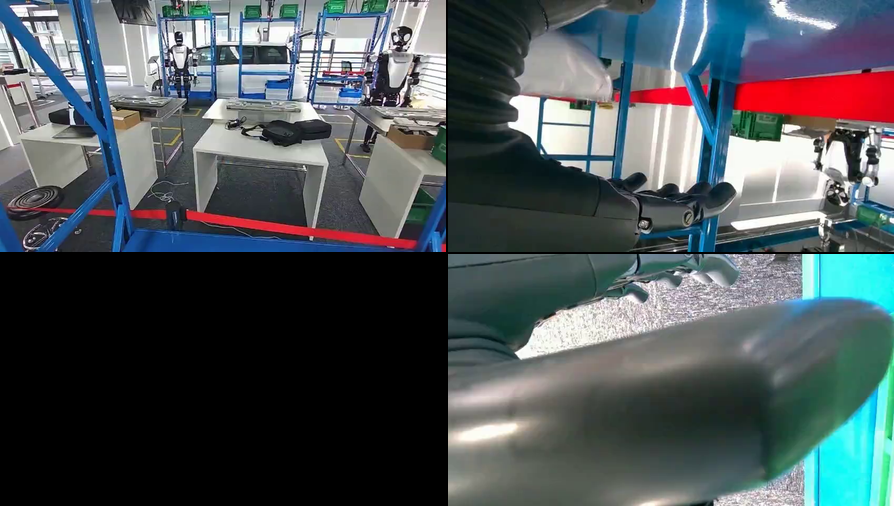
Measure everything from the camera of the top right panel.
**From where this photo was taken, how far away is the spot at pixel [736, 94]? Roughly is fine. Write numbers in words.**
Four hundred eighteen millimetres.

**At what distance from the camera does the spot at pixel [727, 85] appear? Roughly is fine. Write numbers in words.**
Four hundred seven millimetres.

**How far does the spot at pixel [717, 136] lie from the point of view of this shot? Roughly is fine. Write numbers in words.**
Four hundred eighteen millimetres.

